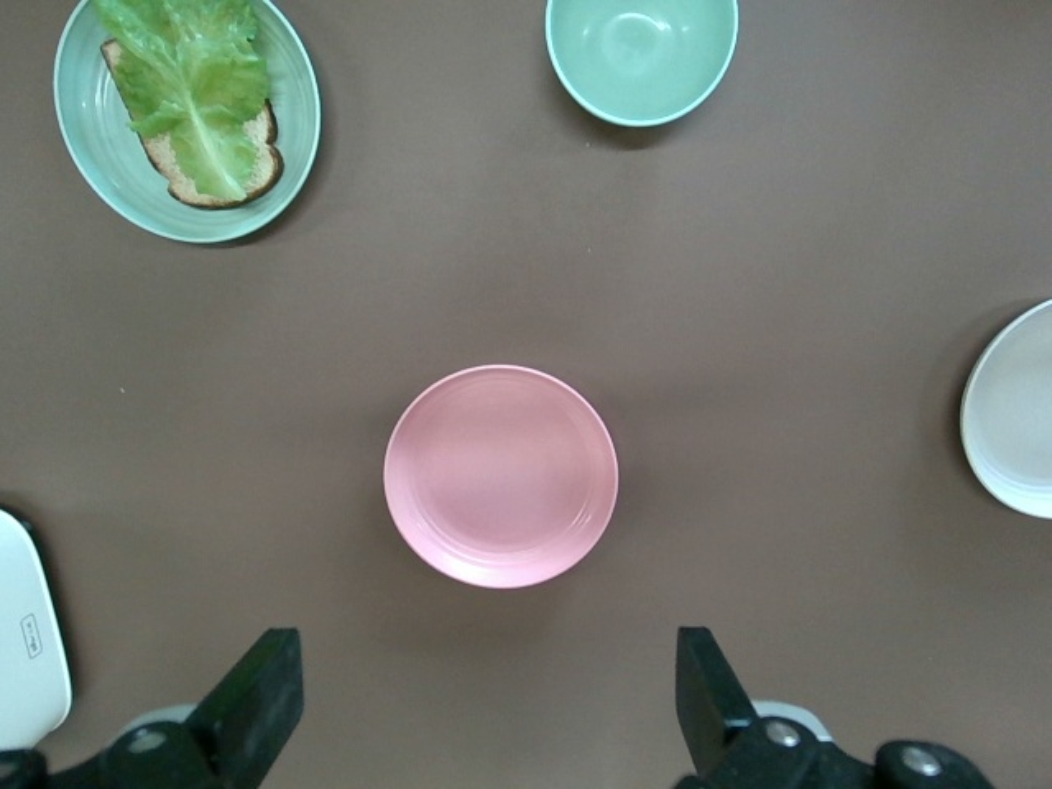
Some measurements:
Input: would the pink plate at (502, 461) be more than 300 mm across
[A] No
[B] Yes
Output: A
